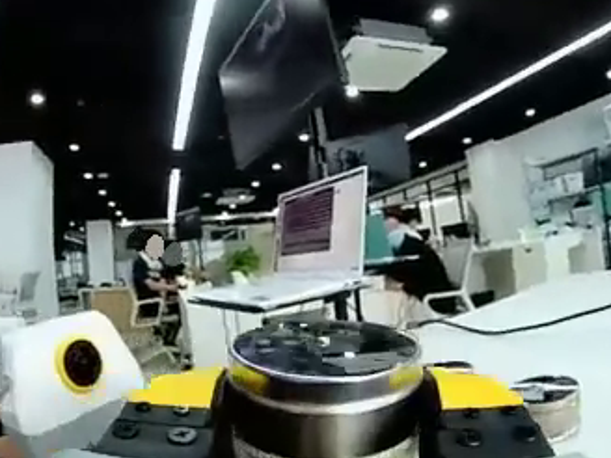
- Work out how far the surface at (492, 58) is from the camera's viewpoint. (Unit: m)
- ~3.78 m
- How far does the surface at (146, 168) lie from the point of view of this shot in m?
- ~6.01 m
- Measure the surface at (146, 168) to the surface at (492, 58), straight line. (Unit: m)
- ~5.31 m
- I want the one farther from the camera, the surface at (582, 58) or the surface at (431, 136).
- the surface at (431, 136)
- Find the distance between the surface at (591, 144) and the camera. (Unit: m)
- ~4.19 m
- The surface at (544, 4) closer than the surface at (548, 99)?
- yes
